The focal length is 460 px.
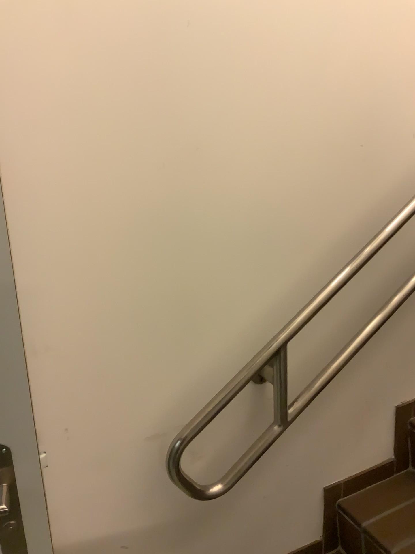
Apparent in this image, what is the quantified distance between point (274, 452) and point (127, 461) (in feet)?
1.33

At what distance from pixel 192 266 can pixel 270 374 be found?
1.08ft

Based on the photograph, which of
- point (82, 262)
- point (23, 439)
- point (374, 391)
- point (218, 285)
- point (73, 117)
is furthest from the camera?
point (374, 391)

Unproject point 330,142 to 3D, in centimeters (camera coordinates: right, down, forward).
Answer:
(30, -31, 112)

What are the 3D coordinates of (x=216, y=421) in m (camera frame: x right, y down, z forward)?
(0.02, 0.37, 1.14)

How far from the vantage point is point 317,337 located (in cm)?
123

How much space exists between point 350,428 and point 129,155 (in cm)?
99

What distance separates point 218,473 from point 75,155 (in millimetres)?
827

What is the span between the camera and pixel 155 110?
0.92 metres

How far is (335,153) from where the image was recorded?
113cm

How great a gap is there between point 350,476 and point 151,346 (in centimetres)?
80

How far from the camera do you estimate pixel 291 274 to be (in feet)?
3.77

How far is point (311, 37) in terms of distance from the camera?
40.9 inches

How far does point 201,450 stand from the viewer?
1.13m

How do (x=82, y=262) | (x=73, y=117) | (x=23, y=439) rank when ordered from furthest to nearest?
(x=82, y=262)
(x=73, y=117)
(x=23, y=439)

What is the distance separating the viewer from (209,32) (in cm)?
94

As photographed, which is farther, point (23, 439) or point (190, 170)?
point (190, 170)

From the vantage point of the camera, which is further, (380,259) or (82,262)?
(380,259)

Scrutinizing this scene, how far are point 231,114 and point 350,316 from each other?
2.07ft

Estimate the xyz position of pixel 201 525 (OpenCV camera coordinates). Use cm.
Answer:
(-1, 65, 117)

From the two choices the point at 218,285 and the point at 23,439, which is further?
the point at 218,285

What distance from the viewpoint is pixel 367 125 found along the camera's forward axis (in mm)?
1161

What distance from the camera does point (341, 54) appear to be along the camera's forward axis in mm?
1084
